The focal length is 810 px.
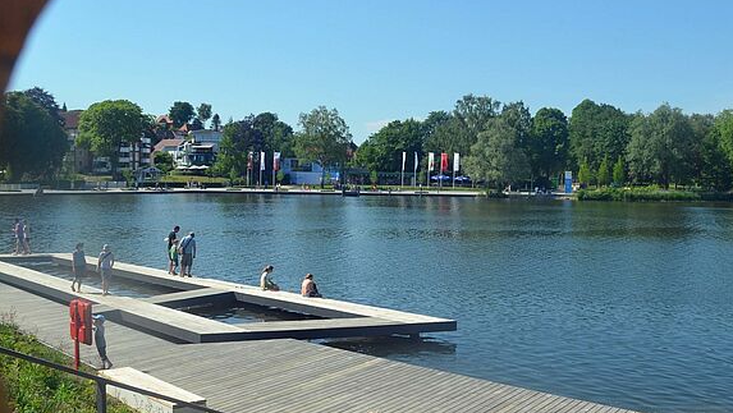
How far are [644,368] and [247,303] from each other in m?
10.5

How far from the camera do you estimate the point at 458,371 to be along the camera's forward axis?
15847mm

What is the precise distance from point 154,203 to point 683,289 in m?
58.6

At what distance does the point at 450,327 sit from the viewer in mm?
18155

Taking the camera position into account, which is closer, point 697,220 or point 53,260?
point 53,260

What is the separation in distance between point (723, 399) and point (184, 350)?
9.76m

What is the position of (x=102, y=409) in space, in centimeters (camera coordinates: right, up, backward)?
(-160, -124, -505)

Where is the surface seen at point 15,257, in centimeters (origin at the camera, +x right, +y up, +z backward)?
(-1172, -173, -2814)

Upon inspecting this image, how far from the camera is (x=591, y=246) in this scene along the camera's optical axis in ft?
133

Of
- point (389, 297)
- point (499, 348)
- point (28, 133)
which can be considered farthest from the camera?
point (28, 133)

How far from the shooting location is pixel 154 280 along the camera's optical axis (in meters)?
24.7

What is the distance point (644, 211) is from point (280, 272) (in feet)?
162

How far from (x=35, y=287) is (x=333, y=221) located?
35484 mm

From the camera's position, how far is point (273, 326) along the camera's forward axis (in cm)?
1683

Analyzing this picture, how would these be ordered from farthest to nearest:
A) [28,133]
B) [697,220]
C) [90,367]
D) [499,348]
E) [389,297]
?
[28,133] > [697,220] > [389,297] > [499,348] > [90,367]

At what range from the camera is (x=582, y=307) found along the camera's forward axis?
76.2 ft

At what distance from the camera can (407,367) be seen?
13.8m

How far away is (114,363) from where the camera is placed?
1373 cm

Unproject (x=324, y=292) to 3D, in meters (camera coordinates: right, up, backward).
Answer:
(-1.35, -2.77, -26.33)

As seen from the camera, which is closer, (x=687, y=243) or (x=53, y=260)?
(x=53, y=260)

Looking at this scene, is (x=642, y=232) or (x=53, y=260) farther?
(x=642, y=232)

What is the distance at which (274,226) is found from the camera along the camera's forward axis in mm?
50893

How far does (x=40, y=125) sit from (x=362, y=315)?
235ft
